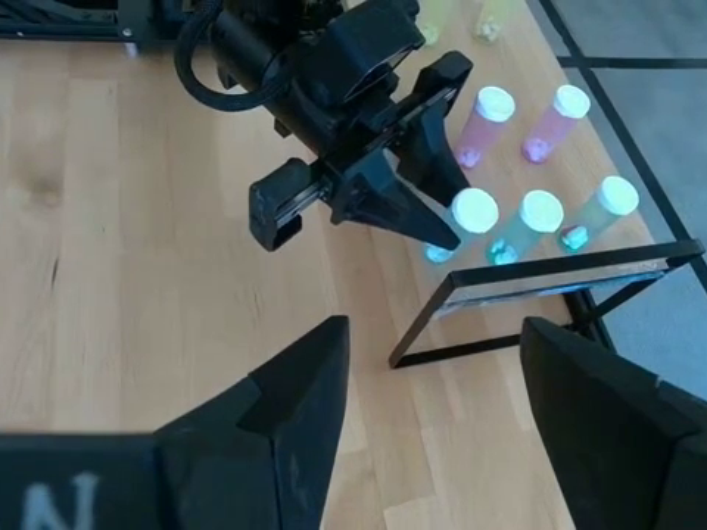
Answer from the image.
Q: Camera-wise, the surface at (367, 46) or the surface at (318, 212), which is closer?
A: The surface at (367, 46).
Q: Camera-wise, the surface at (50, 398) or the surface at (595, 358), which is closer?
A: The surface at (595, 358).
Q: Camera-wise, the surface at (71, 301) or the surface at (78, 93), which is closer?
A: The surface at (71, 301).
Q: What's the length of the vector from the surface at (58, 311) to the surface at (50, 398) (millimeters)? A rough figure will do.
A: Around 73mm.
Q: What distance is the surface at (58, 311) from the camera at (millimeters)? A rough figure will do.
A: Around 418mm.
